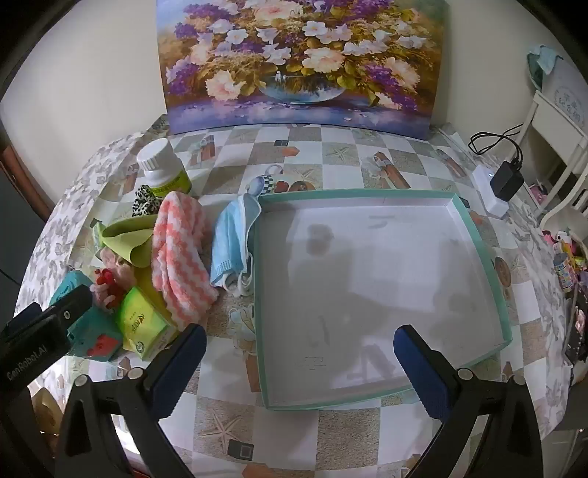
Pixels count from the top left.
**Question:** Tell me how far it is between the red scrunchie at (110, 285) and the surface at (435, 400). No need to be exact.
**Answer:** 265 mm

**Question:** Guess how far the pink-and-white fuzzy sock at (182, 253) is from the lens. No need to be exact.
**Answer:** 215 mm

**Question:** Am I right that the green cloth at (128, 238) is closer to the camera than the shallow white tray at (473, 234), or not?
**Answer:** Yes

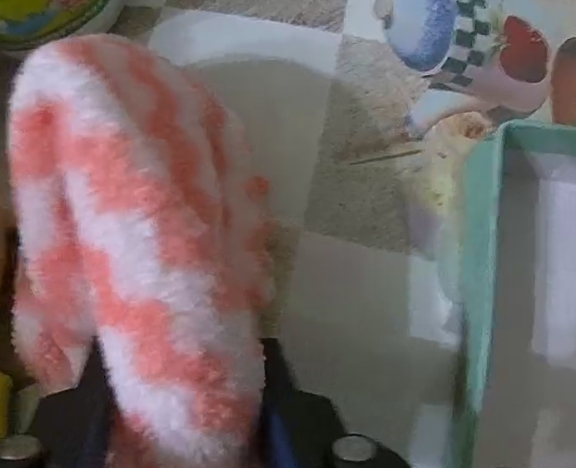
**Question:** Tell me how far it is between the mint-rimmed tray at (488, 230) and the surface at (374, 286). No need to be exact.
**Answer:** 38 mm

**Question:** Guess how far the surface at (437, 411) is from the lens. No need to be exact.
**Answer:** 130 mm

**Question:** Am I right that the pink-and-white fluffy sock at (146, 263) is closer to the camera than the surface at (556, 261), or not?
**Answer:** Yes

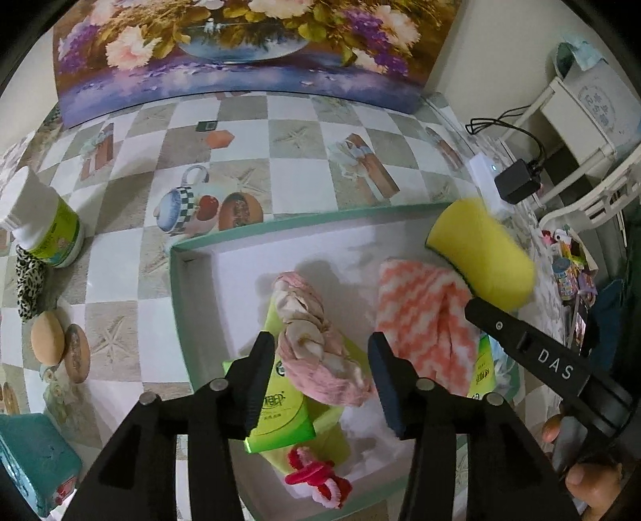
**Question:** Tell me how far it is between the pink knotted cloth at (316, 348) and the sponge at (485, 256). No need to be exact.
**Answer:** 139 mm

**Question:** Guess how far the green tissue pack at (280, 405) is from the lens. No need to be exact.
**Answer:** 135 mm

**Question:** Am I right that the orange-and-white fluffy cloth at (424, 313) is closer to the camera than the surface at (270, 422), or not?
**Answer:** No

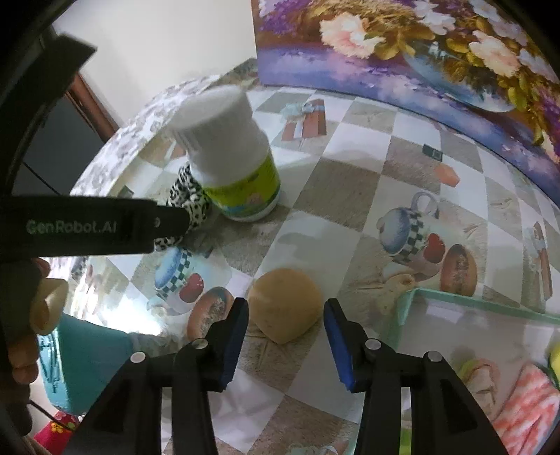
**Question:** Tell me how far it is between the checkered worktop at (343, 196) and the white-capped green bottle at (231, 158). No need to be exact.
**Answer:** 102 mm

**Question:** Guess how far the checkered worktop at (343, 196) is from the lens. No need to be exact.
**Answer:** 176 mm

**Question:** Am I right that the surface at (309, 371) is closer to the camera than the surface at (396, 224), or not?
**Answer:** Yes

